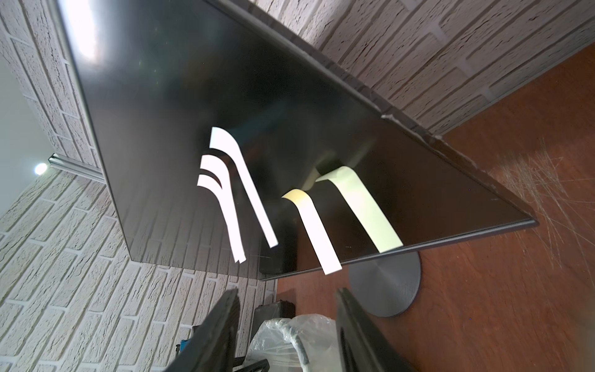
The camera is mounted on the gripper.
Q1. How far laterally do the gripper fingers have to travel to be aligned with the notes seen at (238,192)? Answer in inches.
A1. Just about 1.8 inches left.

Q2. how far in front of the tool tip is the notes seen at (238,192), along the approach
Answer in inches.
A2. About 4.0 inches, forward only.

